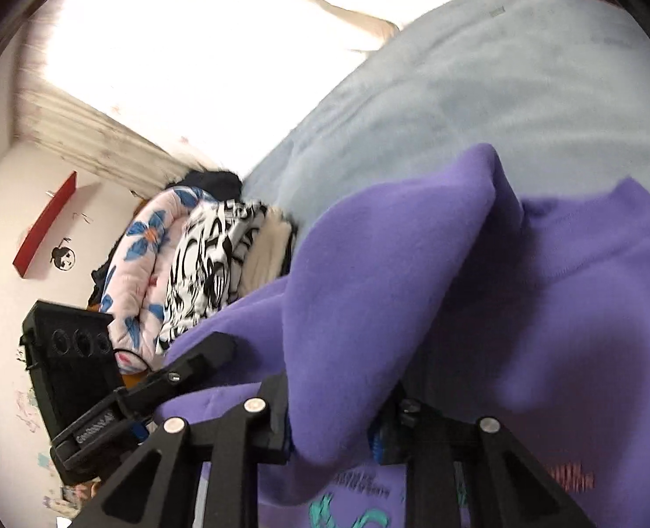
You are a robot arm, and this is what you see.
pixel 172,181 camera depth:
1251 millimeters.
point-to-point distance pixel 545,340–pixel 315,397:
133 millimeters.
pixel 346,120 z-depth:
542 millimeters.
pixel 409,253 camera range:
77 millimeters.
